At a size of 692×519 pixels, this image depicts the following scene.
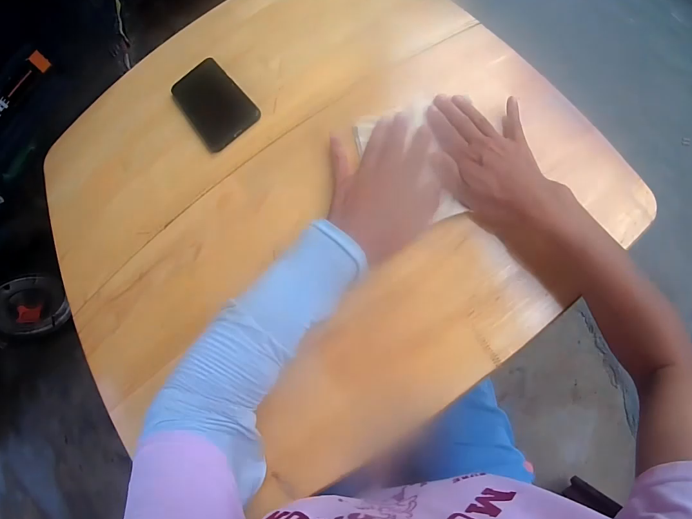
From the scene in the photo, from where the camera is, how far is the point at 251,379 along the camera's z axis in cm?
31.4

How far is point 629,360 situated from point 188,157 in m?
0.542

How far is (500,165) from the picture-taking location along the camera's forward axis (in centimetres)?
35.1

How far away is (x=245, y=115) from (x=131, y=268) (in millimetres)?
234

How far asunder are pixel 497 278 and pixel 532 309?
4.6cm

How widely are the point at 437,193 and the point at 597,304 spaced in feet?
0.615

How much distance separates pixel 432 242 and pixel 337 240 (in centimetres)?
9.3

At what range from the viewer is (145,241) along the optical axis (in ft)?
1.463

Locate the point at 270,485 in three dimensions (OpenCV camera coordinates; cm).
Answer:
(-8.3, 22.6, 34.8)

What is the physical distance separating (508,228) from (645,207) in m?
0.188

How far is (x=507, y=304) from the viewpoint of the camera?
0.350 m

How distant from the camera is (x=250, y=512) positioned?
328mm

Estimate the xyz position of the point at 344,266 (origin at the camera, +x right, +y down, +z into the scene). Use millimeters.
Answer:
(-2, 6, 341)

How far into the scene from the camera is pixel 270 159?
440 mm

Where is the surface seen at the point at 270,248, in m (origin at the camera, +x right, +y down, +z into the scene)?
(-0.080, -0.012, 0.412)

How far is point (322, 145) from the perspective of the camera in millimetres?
428

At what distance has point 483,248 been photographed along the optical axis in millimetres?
358

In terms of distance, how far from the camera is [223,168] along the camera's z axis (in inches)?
17.71
